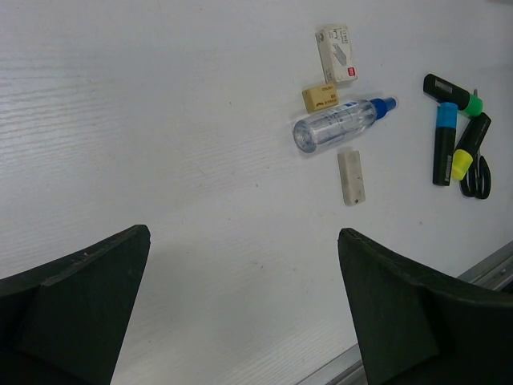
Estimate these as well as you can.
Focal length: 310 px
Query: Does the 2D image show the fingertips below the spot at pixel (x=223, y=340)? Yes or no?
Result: No.
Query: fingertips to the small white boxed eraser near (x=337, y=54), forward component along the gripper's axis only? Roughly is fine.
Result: To be level with the small white boxed eraser near (x=337, y=54), the gripper must still advance 22 cm.
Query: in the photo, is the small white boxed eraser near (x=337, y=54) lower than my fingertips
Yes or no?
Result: No.
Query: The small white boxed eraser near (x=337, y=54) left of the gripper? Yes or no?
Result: no
